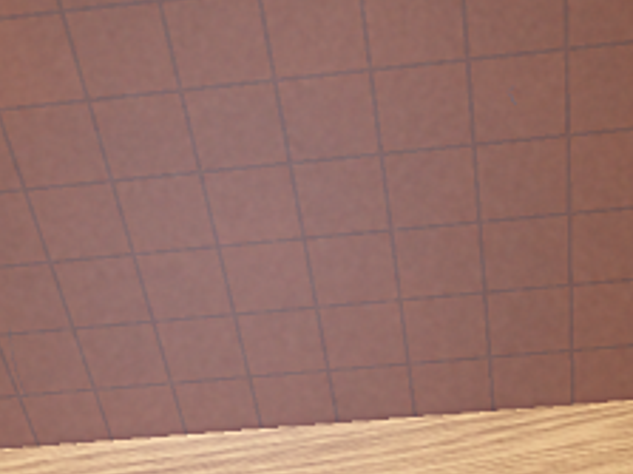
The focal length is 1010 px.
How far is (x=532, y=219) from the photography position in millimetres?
219

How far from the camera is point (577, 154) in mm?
210

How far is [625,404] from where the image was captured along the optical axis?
9.85 inches

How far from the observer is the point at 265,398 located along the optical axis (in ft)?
0.830

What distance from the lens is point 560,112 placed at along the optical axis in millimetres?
204

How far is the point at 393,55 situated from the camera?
7.85 inches

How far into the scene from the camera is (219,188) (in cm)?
21.9

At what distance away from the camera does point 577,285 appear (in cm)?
22.9
